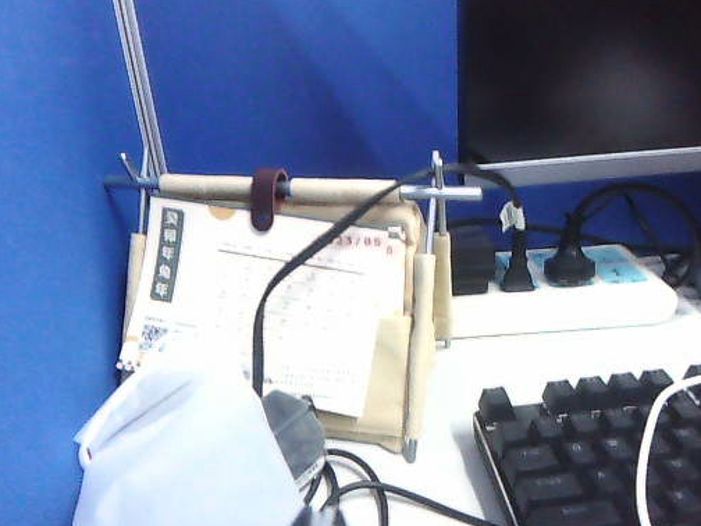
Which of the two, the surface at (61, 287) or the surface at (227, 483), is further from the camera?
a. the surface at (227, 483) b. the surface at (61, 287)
b
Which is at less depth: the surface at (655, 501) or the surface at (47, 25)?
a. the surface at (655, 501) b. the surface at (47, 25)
a
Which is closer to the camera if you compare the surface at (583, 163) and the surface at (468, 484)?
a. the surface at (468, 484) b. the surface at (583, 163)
a
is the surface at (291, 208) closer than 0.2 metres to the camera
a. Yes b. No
b
